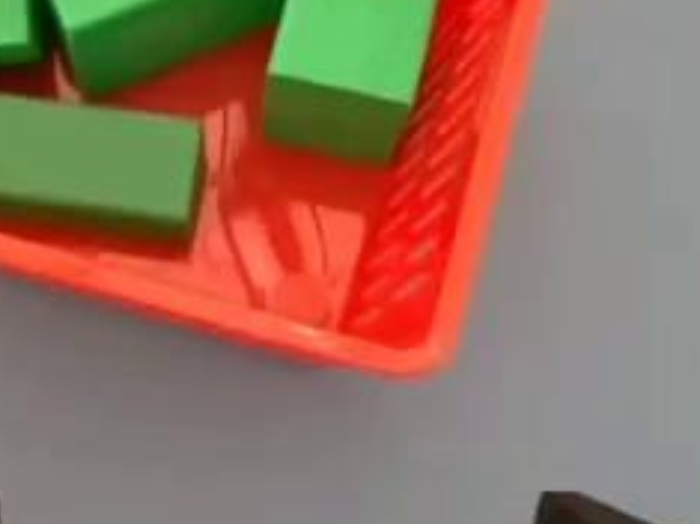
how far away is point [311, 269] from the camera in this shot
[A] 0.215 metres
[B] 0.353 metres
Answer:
A
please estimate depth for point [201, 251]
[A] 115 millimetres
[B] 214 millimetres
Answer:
B
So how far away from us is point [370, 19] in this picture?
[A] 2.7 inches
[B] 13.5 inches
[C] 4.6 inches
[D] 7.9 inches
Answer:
D
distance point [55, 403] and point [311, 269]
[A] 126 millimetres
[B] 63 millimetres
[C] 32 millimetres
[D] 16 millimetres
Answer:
B
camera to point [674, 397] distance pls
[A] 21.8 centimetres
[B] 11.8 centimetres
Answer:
A
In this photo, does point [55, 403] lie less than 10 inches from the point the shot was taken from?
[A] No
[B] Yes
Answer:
B
